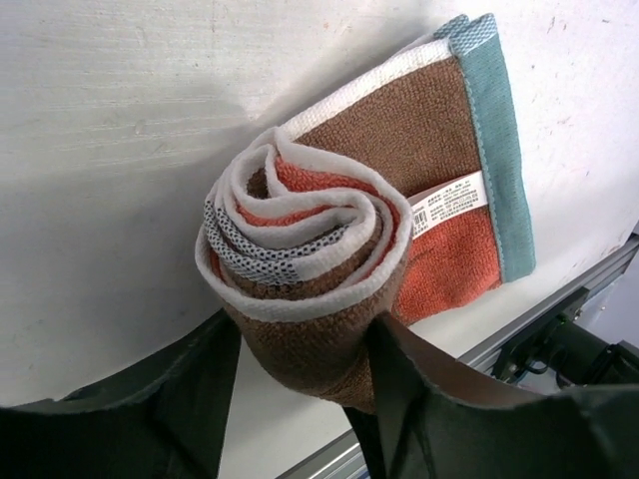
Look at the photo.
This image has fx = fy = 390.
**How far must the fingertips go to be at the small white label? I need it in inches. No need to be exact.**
About 3 inches

